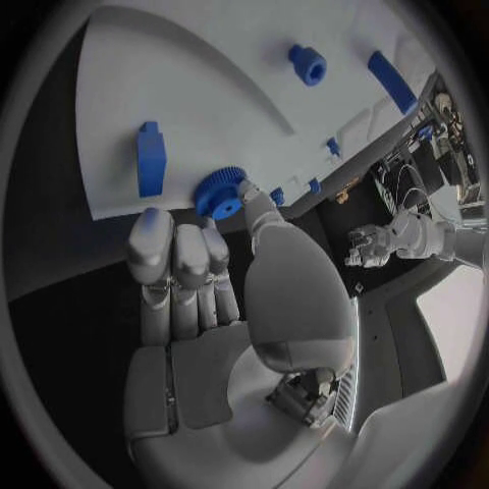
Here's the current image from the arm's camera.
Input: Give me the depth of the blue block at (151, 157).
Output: 0.045 m
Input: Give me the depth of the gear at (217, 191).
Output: 0.117 m
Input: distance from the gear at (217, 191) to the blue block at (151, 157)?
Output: 0.074 m
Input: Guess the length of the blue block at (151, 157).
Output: 0.033 m
